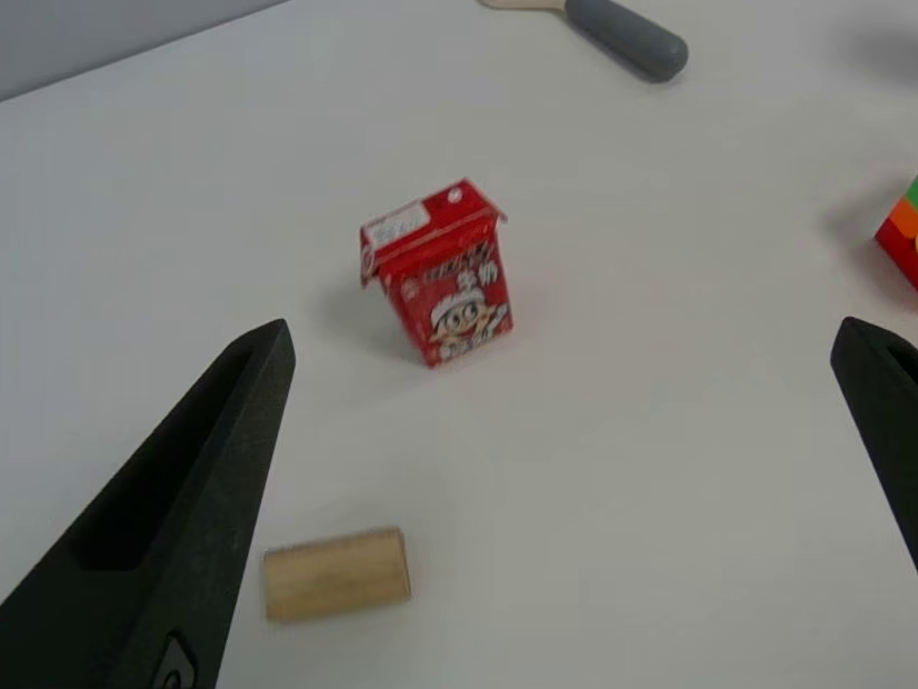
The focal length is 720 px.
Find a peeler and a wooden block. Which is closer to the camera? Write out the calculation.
Peeler: pixel (628, 35), depth ≈ 41.0 cm
Wooden block: pixel (342, 573), depth ≈ 30.8 cm
Depths: 30.8 < 41.0
Closer: wooden block
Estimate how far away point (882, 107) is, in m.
0.40
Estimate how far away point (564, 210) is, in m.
0.39
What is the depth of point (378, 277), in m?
0.29
